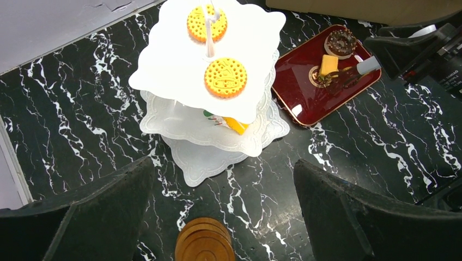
Suppose another picture is butted against this photo's left edge. Is the red tray at (310, 103) nearer that shared border than the opposite edge?
=> no
Were the red tray at (310, 103) exchanged with an item placed at the very middle of the picture, in which direction, right or left, would the red tray at (310, 103) be carried?
=> left
